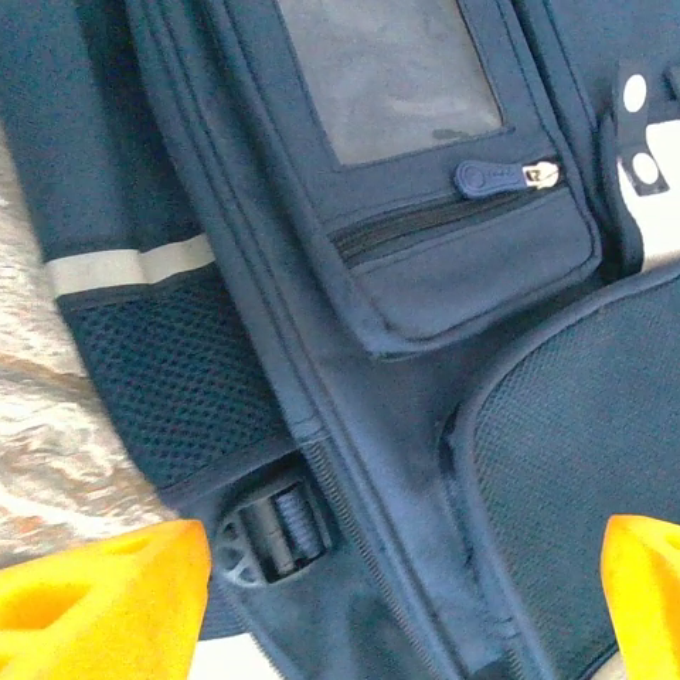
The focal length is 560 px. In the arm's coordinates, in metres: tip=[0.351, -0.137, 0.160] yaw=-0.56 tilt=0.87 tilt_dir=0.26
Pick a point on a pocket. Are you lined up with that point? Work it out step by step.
Pocket: at (380, 105)
Going straight down, the gripper lands at: (195, 486)
Offset right in the image ≈ 0.049 m
Offset up in the image ≈ 0.127 m
Image right, in the arm's axes = (cos(yaw), sin(yaw)) = (cos(-0.56), sin(-0.56)) = (0.847, -0.531)
Image up, in the arm's axes = (-sin(yaw), cos(yaw)) = (0.531, 0.847)
Move = offset right × image right + offset up × image up = 0.049 × (0.847, -0.531) + 0.127 × (0.531, 0.847) = (0.109, 0.082) m
New position = tip + move = (0.351, -0.137) + (0.109, 0.082) = (0.460, -0.055) m
Distance to move = √(0.109² + 0.082²) = 0.136 m
Lined up (within 0.02 m)? 0.136 ≥ 0.02, so no
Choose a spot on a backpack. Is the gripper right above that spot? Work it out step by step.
Backpack: at (434, 286)
Going straight down, the gripper lands at: (195, 486)
Offset right in the image ≈ 0.060 m
Offset up in the image ≈ 0.062 m
Image right, in the arm's axes = (cos(yaw), sin(yaw)) = (cos(-0.56), sin(-0.56)) = (0.847, -0.531)
Image up, in the arm's axes = (-sin(yaw), cos(yaw)) = (0.531, 0.847)
Move = offset right × image right + offset up × image up = 0.060 × (0.847, -0.531) + 0.062 × (0.531, 0.847) = (0.084, 0.021) m
New position = tip + move = (0.351, -0.137) + (0.084, 0.021) = (0.435, -0.116) m
Distance to move = √(0.084² + 0.021²) = 0.087 m
Lined up (within 0.02 m)? 0.087 ≥ 0.02, so no
